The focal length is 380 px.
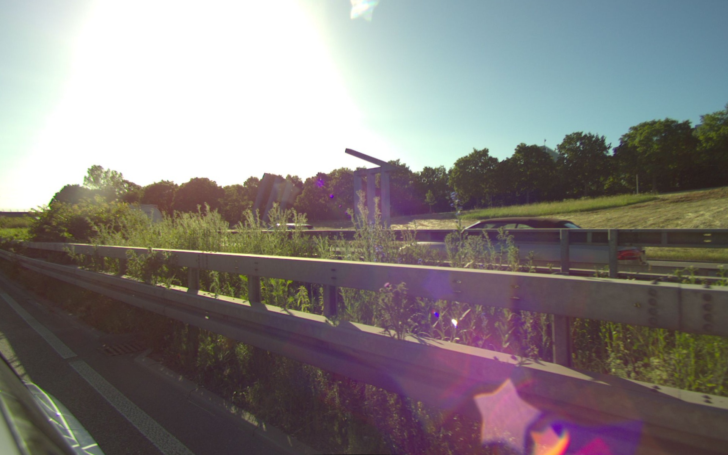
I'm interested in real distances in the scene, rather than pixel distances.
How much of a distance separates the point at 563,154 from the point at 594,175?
22.7ft

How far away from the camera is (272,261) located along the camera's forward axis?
220 inches

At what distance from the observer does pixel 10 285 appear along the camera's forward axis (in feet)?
35.4

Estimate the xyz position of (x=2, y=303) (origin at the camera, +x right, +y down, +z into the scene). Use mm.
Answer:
(-7583, 1590, 8063)

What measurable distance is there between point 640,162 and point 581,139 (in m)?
13.2

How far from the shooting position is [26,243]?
38.8ft

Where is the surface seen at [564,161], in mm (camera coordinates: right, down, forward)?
(43160, -13235, 79329)

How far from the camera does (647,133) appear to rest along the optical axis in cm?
6280

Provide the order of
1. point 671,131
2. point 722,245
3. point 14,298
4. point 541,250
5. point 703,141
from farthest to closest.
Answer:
1. point 671,131
2. point 703,141
3. point 14,298
4. point 541,250
5. point 722,245

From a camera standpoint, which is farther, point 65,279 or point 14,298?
point 14,298

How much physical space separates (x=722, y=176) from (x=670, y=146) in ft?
90.4

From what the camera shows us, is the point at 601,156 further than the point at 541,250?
Yes

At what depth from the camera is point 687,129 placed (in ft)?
203

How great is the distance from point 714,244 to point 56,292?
35.9 ft

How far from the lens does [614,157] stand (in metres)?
69.1

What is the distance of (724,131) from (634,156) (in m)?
14.5

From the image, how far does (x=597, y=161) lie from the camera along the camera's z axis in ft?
238

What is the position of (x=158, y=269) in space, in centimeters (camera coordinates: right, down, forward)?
(-330, 69, 625)

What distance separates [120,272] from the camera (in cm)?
670

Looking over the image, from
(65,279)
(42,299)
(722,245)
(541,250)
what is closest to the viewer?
(722,245)

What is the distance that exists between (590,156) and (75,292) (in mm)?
82873

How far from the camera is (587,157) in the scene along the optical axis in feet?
236

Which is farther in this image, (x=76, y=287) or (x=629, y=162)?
(x=629, y=162)
